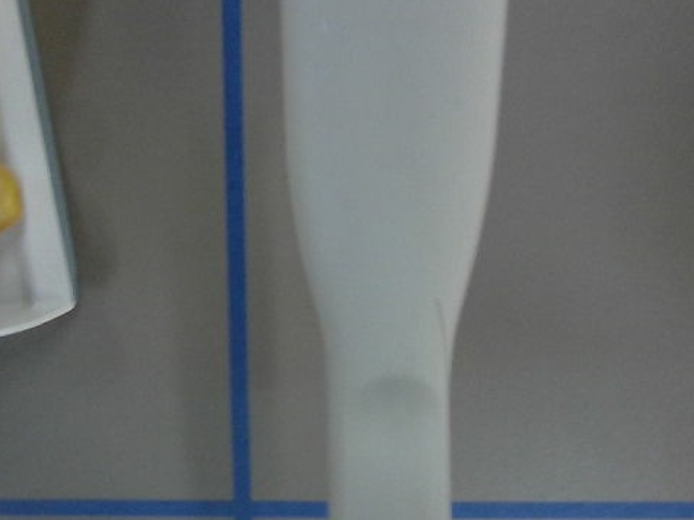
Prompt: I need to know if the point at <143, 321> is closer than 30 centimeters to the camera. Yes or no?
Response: no

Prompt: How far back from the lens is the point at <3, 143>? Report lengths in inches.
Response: 13.7 inches

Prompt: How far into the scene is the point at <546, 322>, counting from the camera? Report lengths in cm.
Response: 36.1 centimeters

